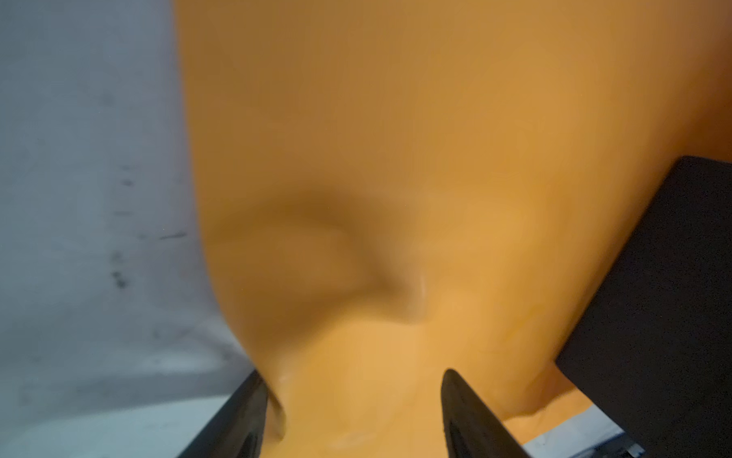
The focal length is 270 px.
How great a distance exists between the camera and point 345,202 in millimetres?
77

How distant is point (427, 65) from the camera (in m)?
0.066

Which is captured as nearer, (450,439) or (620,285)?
(450,439)

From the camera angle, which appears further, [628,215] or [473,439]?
[628,215]

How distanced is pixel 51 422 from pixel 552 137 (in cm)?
16.7

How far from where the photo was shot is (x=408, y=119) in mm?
71

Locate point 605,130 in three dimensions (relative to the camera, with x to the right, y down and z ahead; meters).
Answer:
(0.081, -0.031, 0.096)

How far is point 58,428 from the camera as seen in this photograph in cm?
7.6

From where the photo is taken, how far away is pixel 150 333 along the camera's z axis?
0.073 metres

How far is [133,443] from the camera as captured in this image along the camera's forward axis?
88 millimetres

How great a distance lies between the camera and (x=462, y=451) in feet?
0.268

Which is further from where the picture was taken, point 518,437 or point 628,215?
point 518,437

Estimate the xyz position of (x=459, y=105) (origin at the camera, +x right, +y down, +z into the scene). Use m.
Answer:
(0.024, -0.030, 0.073)

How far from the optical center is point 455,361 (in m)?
0.136

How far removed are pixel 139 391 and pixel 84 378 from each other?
0.046 ft

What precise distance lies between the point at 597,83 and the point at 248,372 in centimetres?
14.0

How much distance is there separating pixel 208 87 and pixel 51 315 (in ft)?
0.207
